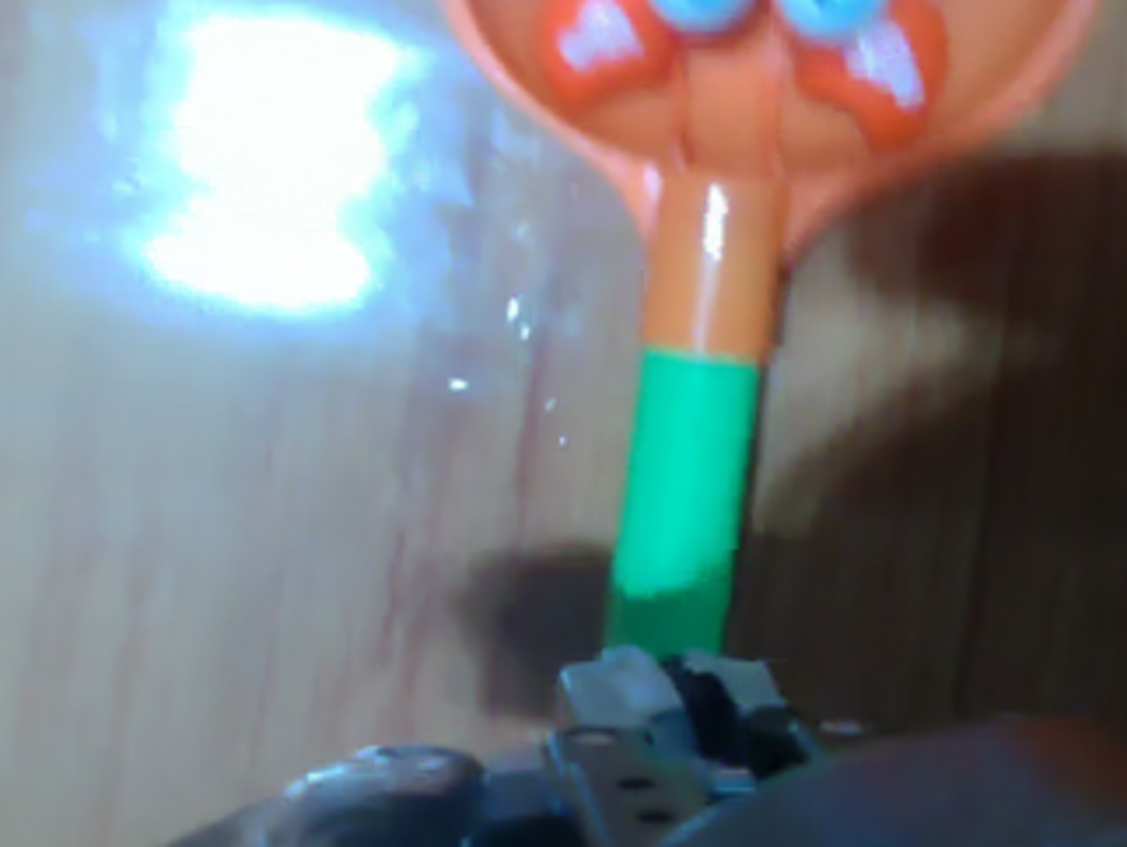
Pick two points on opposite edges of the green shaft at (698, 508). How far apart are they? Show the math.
Real size ≈ 1.8 cm
Opposite edges: (626, 498), (740, 515)
Size in the image = √((740 - 626)² + (515 - 498)²) = 115 px
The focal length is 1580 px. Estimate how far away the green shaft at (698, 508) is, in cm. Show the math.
Distance from the camera = focal length · real size / size in the image = 1580 · 1.8 / 115 = 24.7 cm
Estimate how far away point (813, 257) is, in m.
0.275
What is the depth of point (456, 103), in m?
0.278
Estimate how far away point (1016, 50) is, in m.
0.241
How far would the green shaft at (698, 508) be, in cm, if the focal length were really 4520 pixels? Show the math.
Distance from the camera = focal length · real size / size in the image = 4520 · 1.8 / 115 = 70.7 cm
